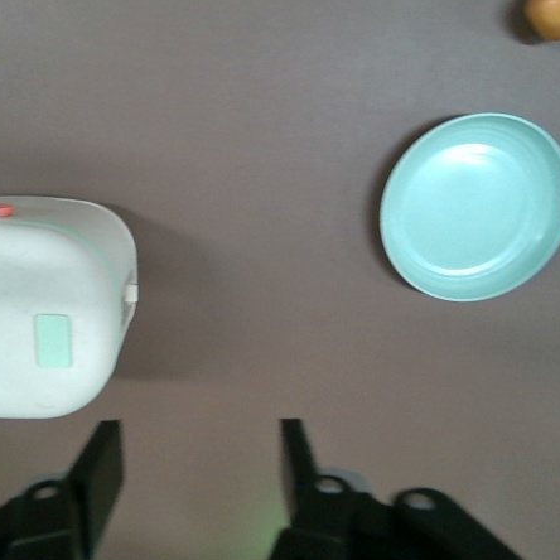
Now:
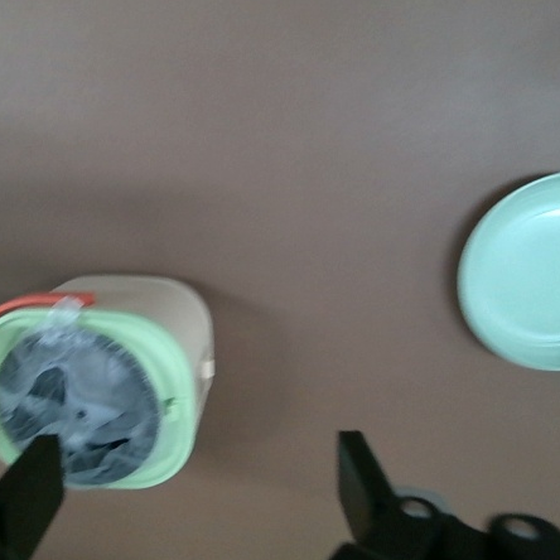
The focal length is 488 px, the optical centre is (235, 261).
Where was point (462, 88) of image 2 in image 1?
[394, 22]
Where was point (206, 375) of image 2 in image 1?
[130, 299]
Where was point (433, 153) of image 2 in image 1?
[363, 86]
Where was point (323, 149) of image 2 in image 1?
[256, 74]
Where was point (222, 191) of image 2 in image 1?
[151, 112]
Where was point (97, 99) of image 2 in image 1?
[15, 0]
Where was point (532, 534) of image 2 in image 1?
on the gripper
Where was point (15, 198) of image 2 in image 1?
out of view
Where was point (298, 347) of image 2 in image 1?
[223, 277]
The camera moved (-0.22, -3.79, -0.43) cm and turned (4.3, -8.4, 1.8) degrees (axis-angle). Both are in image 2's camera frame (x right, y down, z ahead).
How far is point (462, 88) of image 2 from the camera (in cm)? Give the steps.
In image 1: (394, 22)
Lens distortion: small
With the camera's turn undone = (394, 22) rotated by (-4.3, 8.4, -1.8) degrees = (463, 47)
Shift in y = 47 - 88 = -41 px
Pixels from centre = 47 - 261 = -214 px
Depth = (focal length * move down - pixels from centre * move ahead) / shift = (488 * (-3.79) - (-214) * (-0.43)) / (-41) = (-1849.52 - 92.02) / (-41) = -1941.54 / (-41) = 47.4 cm
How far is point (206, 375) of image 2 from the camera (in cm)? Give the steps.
In image 1: (130, 299)
Lens distortion: small
With the camera's turn undone = (130, 299) rotated by (-4.3, 8.4, -1.8) degrees = (204, 337)
Shift in y = 337 - 375 = -38 px
Pixels from centre = 337 - 261 = 76 px
Depth = (focal length * move down - pixels from centre * move ahead) / shift = (488 * (-3.79) - 76 * (-0.43)) / (-38) = (-1849.52 - (-32.68)) / (-38) = -1816.84 / (-38) = 47.8 cm
